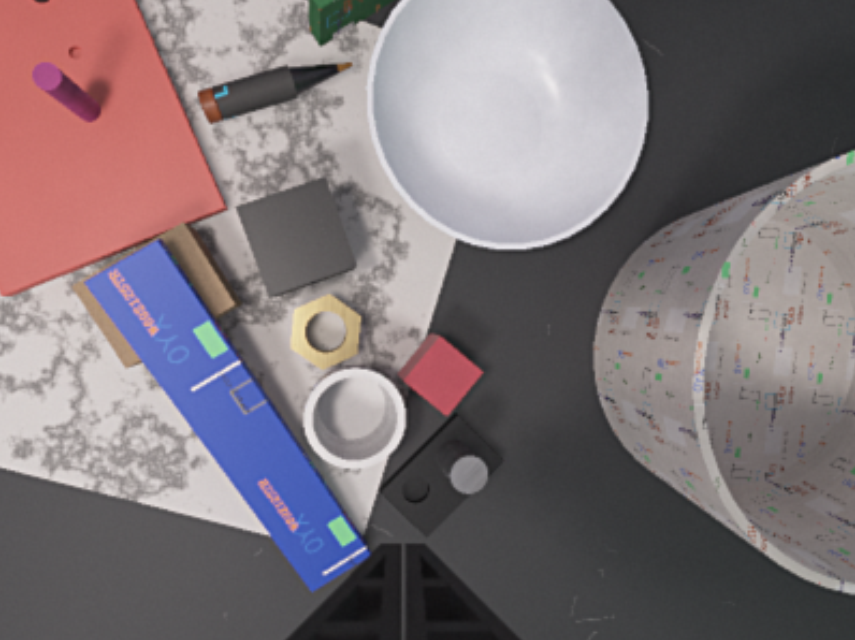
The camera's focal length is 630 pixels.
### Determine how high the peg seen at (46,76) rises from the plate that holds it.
2 inches

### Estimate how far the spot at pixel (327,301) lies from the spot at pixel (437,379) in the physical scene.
3 inches

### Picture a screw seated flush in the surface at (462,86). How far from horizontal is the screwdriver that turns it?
89 deg

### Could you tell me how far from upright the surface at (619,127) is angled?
29 deg

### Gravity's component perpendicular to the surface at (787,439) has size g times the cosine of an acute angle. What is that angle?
0 deg

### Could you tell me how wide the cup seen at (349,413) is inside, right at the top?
2 inches

